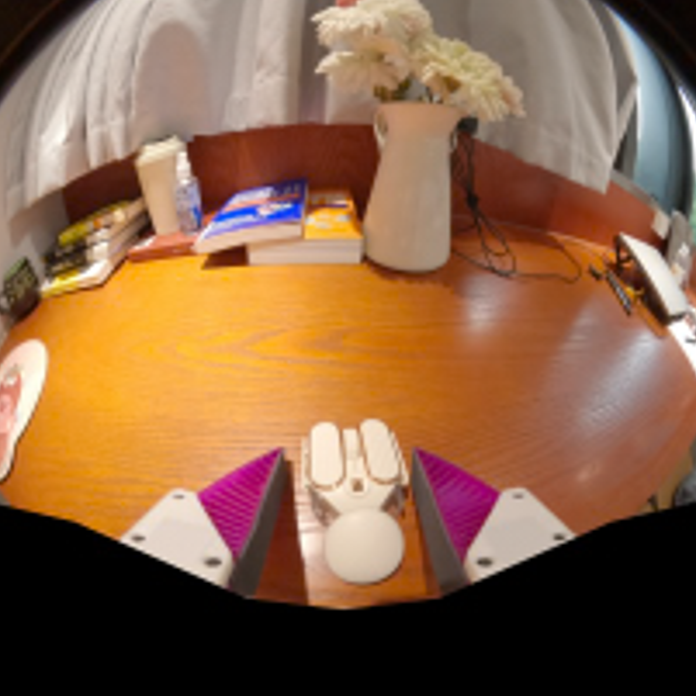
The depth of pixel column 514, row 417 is 229 mm.
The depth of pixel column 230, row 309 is 317 mm.
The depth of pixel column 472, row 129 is 325 mm.
